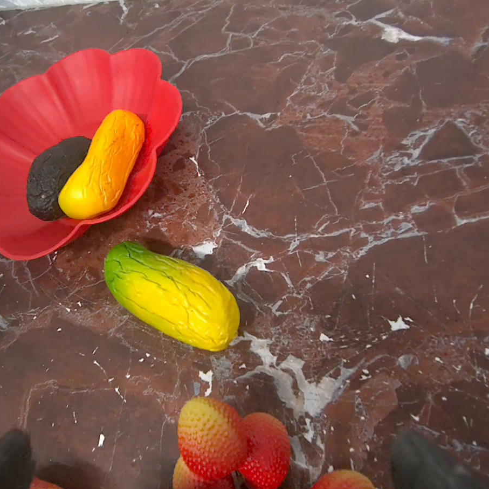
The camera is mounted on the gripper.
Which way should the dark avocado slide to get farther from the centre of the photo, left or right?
Left
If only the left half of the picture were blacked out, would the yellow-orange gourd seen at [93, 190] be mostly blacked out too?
Yes
